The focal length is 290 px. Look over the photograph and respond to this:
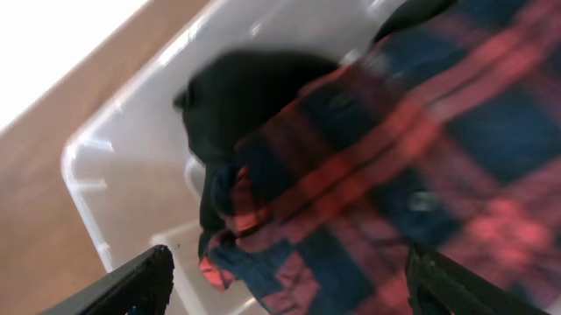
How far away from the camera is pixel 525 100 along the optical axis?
15.8 centimetres

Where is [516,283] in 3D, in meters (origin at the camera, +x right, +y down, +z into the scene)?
(0.127, 0.068, 0.152)

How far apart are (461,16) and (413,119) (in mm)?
82

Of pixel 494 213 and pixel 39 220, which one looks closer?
pixel 494 213

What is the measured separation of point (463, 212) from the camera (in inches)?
6.31

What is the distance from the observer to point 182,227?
270 millimetres

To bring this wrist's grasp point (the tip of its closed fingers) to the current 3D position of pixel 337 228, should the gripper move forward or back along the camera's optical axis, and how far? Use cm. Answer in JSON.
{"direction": "forward", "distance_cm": 7.8}

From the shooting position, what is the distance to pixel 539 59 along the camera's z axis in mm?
162

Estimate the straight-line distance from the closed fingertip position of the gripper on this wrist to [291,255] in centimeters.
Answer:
8.5

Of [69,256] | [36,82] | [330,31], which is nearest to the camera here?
[330,31]

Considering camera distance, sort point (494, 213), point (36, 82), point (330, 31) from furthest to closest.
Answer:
point (36, 82) > point (330, 31) > point (494, 213)

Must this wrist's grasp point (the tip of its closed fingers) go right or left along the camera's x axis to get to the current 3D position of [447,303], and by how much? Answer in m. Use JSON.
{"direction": "right", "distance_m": 0.038}

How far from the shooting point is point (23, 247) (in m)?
0.425

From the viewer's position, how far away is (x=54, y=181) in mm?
417

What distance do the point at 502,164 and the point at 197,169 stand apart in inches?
11.25

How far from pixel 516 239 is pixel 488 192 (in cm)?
2.8

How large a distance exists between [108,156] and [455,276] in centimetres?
27.1

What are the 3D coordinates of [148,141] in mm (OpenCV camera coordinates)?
(-131, -17, 277)

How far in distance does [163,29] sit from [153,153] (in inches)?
7.47

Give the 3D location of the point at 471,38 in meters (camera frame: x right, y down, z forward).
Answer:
(0.119, -0.075, 0.177)

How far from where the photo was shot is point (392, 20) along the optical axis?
0.249 m

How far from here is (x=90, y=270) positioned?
1.248 ft

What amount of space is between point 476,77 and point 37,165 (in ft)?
1.837

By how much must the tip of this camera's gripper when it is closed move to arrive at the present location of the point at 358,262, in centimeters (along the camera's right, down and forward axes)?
(4.6, 2.8, 7.2)

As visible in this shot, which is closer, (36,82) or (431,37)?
(431,37)

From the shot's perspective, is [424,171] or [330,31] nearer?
[424,171]

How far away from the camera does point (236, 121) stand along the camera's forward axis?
0.721 feet
